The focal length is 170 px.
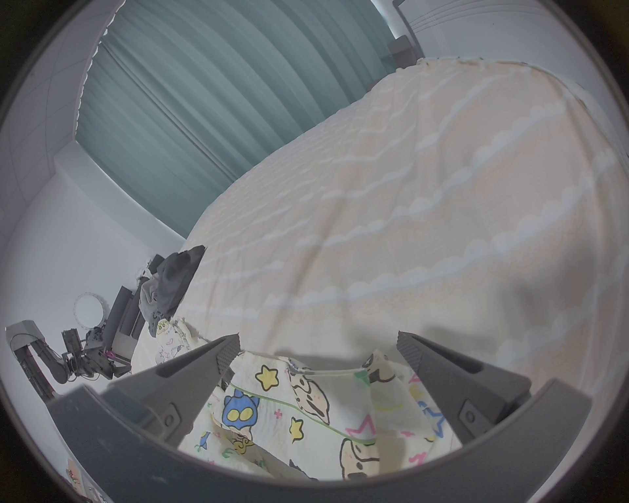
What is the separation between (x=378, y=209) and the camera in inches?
7.82

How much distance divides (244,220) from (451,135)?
509mm

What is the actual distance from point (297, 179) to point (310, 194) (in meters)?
0.132

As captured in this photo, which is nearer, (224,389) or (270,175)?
(224,389)

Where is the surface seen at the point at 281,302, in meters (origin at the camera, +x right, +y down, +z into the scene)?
(-0.040, 0.061, 0.201)

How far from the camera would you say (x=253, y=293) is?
0.255 metres

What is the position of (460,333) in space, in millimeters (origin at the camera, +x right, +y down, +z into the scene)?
(102, 57, 88)

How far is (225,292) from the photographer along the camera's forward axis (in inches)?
12.09

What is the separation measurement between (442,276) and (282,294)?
0.561 feet

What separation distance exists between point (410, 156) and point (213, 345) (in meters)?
0.280

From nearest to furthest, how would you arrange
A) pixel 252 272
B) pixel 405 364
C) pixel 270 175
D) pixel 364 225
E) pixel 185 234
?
pixel 405 364, pixel 364 225, pixel 252 272, pixel 270 175, pixel 185 234

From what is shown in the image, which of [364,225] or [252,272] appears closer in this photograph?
[364,225]

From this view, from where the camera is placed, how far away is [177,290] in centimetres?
46.1

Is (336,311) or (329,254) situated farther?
(329,254)

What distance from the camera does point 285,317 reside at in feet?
0.613

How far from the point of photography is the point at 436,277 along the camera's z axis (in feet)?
0.392

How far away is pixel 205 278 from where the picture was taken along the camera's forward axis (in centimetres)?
41.8

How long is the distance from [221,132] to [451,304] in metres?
1.750

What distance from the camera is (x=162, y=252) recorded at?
6.513 ft

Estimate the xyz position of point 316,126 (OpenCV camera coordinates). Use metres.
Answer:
(0.014, -0.679, 0.798)

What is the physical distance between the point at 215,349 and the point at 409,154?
28.6 centimetres

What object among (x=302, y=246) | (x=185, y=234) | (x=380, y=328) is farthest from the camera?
(x=185, y=234)

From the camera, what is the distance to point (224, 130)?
1154 millimetres
